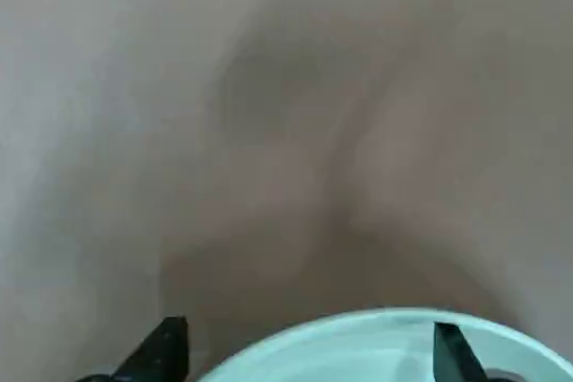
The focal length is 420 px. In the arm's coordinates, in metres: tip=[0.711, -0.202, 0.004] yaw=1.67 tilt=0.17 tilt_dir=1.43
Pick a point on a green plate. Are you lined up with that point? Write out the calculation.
Green plate: pixel (344, 377)
Where the gripper would land: (313, 325)
Offset right in the image: about 0.010 m
Offset up in the image: about -0.018 m
Image right, in the arm's axes = (cos(yaw), sin(yaw)) = (cos(1.67), sin(1.67)) = (-0.099, 0.995)
Image up, in the arm's axes = (-sin(yaw), cos(yaw)) = (-0.995, -0.099)
Move = offset right * image right + offset up * image up = 0.010 * (-0.099, 0.995) + (-0.018) * (-0.995, -0.099) = (0.017, 0.012) m
Goal = tip + move = (0.711, -0.202) + (0.017, 0.012) = (0.728, -0.190) m
Distance to move = sqrt(0.017^2 + 0.012^2) = 0.021 m
Lined up (within 0.02 m)? 0.021 >= 0.02, so no
